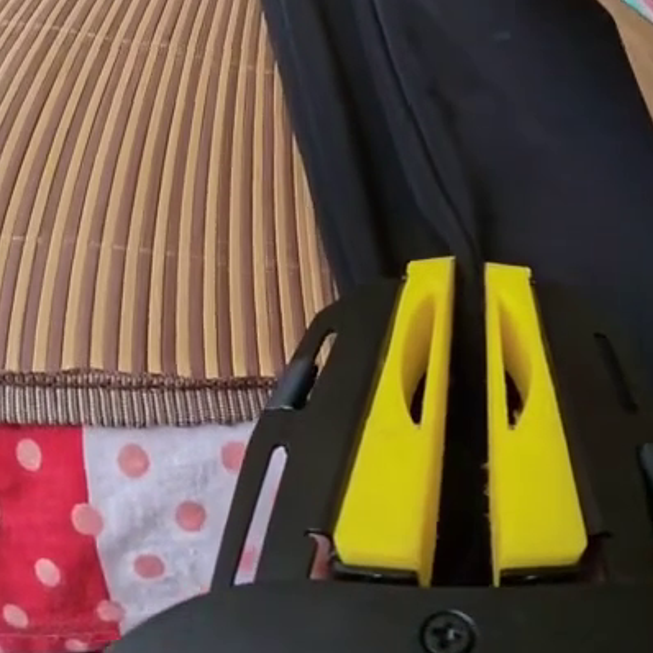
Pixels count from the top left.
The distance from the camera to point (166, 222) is 6.8 inches.
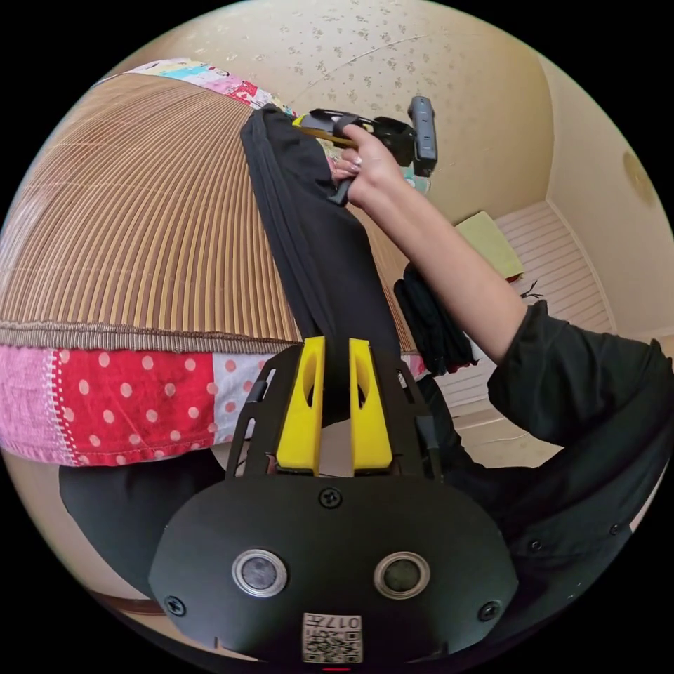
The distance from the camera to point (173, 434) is 4.4 inches.
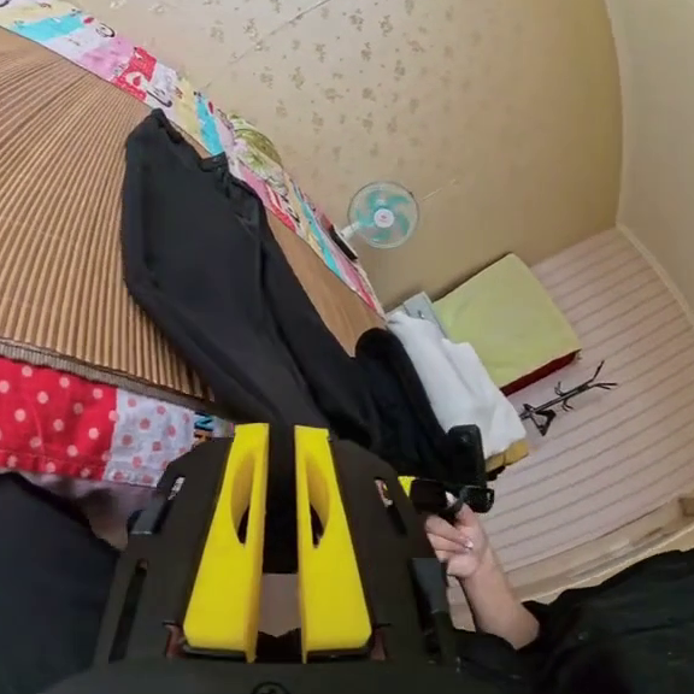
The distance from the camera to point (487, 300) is 114.9 inches.
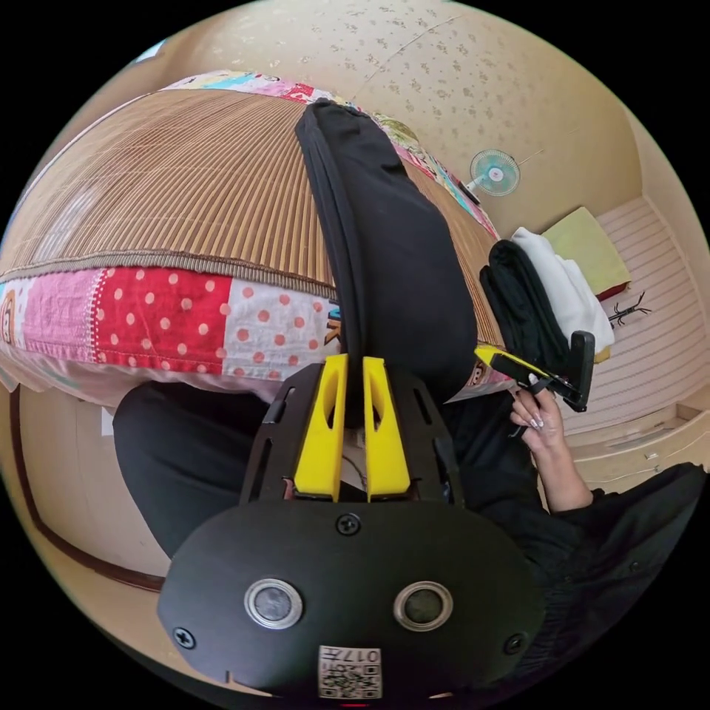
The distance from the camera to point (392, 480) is 2.5 inches.
